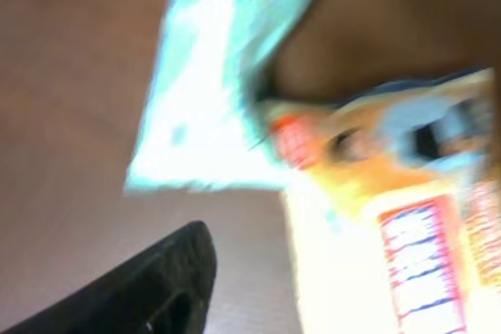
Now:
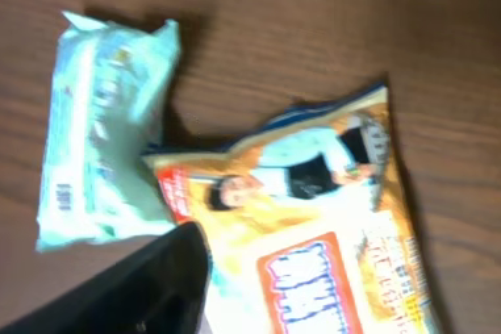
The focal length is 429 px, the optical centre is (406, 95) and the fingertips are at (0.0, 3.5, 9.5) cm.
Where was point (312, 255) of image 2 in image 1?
[429, 215]
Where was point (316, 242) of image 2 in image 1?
[432, 202]
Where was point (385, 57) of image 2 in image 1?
[477, 41]
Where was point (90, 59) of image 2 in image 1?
out of view
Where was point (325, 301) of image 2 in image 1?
[437, 261]
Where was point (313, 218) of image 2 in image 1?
[430, 180]
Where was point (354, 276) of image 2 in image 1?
[463, 240]
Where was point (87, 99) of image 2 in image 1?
[224, 33]
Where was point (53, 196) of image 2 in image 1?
[156, 133]
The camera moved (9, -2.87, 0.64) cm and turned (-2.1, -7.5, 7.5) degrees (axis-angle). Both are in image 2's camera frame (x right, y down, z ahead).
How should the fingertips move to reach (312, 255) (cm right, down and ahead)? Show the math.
Match in image 1: (429, 215)
Lens distortion: small
Without the rotation = (429, 215) rotated by (2.1, 7.5, -7.5) degrees = (500, 192)
Disparity in x = 500 - 312 = 188 px
Pixels from centre = 500 - 406 = 94 px
Depth = (focal length * move right - pixels from centre * move ahead) / disparity = (429 * 9 - 94 * 0.64) / 188 = (3861 - 60.16) / 188 = 3800.84 / 188 = 20.2 cm
Right of the camera = (x - centre x) * depth / focal length = (312 - 406) * 20.2 / 429 = -4.4 cm
Down from the camera = (y - centre y) * depth / focal length = (255 - 95) * 20.2 / 429 = 7.5 cm
From the fingertips = (right, down, depth) - fingertips = (-4.4, 7.5, 20.2) - (0.0, 3.5, 9.5) = (-4.4, 4.0, 10.7) cm
Between the fingers? no
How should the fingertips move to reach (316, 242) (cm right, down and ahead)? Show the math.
Match in image 1: (432, 202)
Lens distortion: small
Without the rotation = (432, 202) rotated by (2.1, 7.5, -7.5) degrees = (502, 179)
Disparity in x = 502 - 316 = 186 px
Pixels from centre = 502 - 406 = 96 px
Depth = (focal length * move right - pixels from centre * move ahead) / disparity = (429 * 9 - 96 * 0.64) / 186 = (3861 - 61.44) / 186 = 3799.56 / 186 = 20.4 cm
Right of the camera = (x - centre x) * depth / focal length = (316 - 406) * 20.4 / 429 = -4.3 cm
Down from the camera = (y - centre y) * depth / focal length = (242 - 95) * 20.4 / 429 = 7.0 cm
From the fingertips = (right, down, depth) - fingertips = (-4.3, 7.0, 20.4) - (0.0, 3.5, 9.5) = (-4.3, 3.5, 10.9) cm
Between the fingers? no
